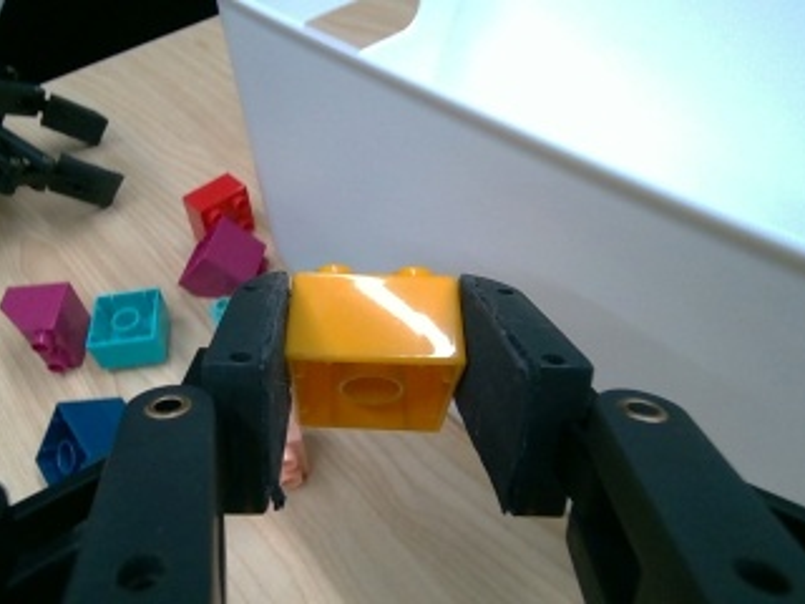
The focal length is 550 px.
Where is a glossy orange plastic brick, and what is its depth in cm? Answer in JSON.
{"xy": [376, 351], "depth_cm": 9.7}
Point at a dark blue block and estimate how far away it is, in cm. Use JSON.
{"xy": [79, 434], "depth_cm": 20.8}
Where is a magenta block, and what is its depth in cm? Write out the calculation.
Pixel: (46, 310)
Edges: (28, 288), (83, 357)
Span in pixels = √((83 - 28)² + (357 - 288)²) = 88 px
Actual span ≈ 4.1 cm
Depth = focal length · actual span / span in pixels = 550 · 4.1 / 88 = 25.6 cm
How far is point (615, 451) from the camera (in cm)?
6.4
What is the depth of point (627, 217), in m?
0.106
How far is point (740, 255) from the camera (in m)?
0.093
